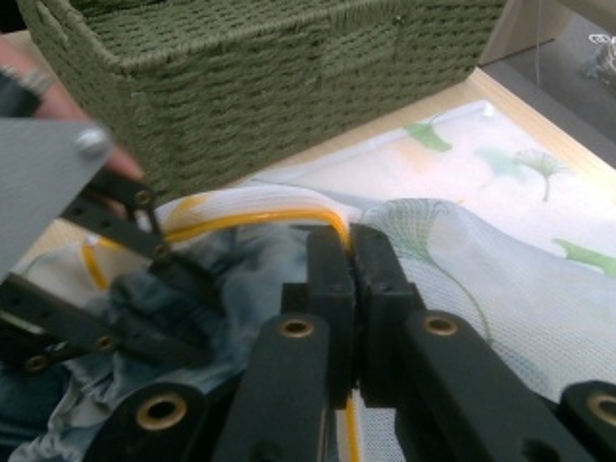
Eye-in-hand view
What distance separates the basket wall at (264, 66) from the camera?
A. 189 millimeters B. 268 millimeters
B.
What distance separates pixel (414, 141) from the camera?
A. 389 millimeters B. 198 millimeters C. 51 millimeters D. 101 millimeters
A.
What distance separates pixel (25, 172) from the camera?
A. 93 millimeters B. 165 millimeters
A.
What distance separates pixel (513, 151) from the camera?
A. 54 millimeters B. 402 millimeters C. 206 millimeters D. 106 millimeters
B.
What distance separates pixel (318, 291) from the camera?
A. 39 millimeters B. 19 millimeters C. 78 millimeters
C.
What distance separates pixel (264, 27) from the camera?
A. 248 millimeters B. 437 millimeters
A.
